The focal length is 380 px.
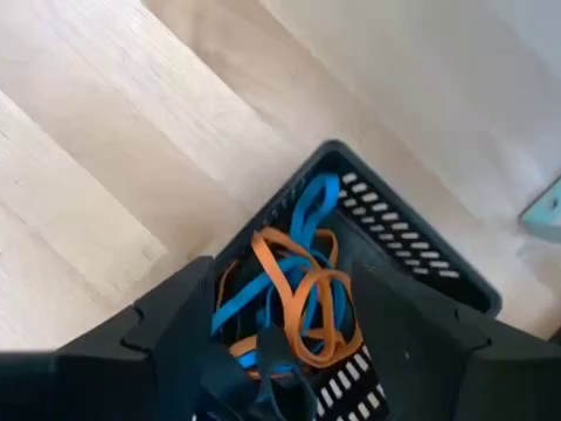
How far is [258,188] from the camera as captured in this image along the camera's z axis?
0.725ft

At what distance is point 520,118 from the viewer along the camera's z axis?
234 millimetres

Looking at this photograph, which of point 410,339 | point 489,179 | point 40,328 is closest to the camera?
point 410,339

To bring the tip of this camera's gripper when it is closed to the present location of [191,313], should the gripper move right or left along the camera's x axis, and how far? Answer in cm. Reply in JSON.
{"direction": "left", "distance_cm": 2.0}

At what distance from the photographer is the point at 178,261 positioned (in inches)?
8.59

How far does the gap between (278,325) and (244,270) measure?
0.114 ft

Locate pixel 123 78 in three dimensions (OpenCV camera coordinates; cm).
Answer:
(-9.1, -7.6, 21.1)

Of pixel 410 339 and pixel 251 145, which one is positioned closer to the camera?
pixel 410 339

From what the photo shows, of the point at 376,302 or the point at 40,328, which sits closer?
the point at 376,302

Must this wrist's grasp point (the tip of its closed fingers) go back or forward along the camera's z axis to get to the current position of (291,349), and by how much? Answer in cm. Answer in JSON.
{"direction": "forward", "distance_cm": 7.5}

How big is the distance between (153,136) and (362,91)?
124 millimetres

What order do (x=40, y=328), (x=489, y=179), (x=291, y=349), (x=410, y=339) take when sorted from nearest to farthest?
1. (x=410, y=339)
2. (x=291, y=349)
3. (x=40, y=328)
4. (x=489, y=179)

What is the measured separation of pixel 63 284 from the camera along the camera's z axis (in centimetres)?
21.2

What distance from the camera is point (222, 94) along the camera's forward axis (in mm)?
217

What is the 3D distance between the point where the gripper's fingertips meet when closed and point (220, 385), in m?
0.097

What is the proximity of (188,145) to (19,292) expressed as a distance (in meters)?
0.132

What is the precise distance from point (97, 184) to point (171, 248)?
5.7 centimetres

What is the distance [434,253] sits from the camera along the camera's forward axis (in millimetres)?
189

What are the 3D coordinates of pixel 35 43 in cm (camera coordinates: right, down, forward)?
(-14.1, -9.6, 20.6)

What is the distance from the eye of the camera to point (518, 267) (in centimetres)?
23.7

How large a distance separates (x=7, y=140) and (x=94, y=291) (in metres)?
0.101

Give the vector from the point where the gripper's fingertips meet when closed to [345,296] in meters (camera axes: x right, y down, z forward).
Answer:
(0.033, 0.029, 0.103)

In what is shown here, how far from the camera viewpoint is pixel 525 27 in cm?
23.2

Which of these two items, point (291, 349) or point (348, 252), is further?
point (348, 252)

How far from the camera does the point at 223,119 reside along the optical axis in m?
0.218

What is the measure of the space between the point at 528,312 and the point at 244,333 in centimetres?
17.3

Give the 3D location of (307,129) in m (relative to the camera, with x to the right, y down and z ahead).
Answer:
(0.015, -0.047, 0.222)
